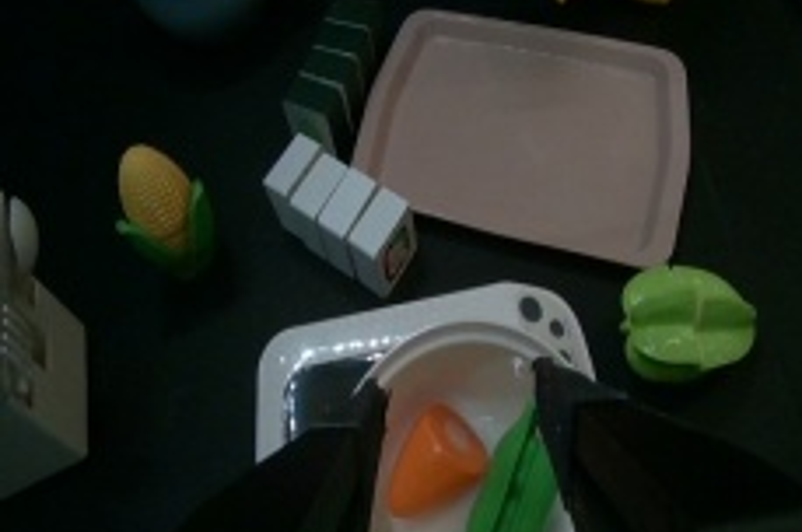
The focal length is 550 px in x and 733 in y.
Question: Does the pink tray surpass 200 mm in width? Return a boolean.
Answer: False

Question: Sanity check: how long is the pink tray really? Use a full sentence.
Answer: The longest measurement of the pink tray is around 218 mm.

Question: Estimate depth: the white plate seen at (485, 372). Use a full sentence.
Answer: The white plate seen at (485, 372) sits 257 mm from the camera.

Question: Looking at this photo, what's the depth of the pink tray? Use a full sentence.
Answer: The camera sees the pink tray at a depth of 373 mm.

